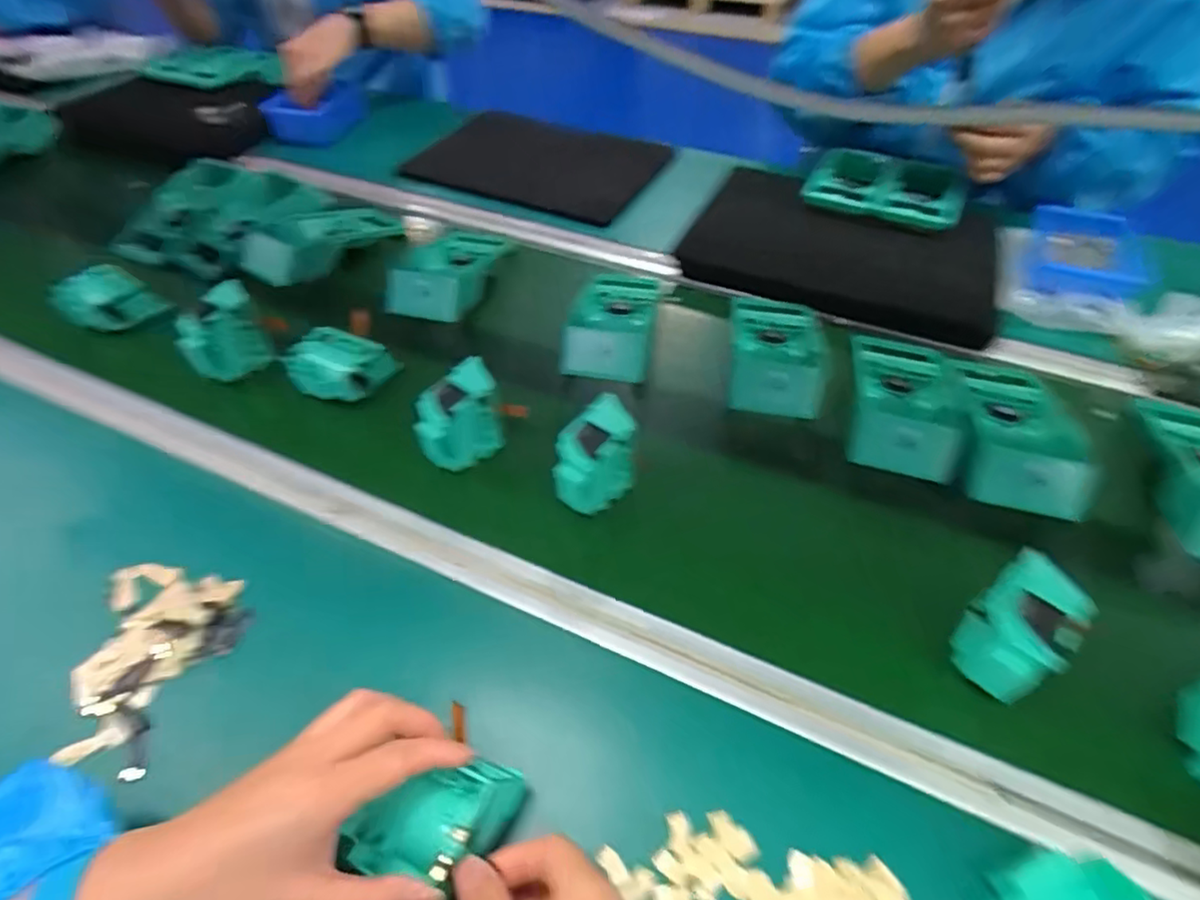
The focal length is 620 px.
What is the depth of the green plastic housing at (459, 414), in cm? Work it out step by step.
Endpoints: (467, 357), (467, 469)
Real size ≈ 9.5 cm
Size in the image = 469 - 357 = 112 px
Depth = focal length × real size / size in the image = 620 × 9.5 / 112 = 52.6 cm
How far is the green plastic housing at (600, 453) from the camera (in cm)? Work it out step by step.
Endpoints: (601, 393), (592, 515)
Real size ≈ 9.8 cm
Size in the image = √((601 - 592)² + (515 - 393)²) = 122 px
Depth = focal length × real size / size in the image = 620 × 9.8 / 122 = 49.8 cm
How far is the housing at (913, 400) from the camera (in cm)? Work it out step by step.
Endpoints: (906, 342), (906, 476)
Real size ≈ 12.3 cm
Size in the image = 476 - 342 = 134 px
Depth = focal length × real size / size in the image = 620 × 12.3 / 134 = 56.9 cm
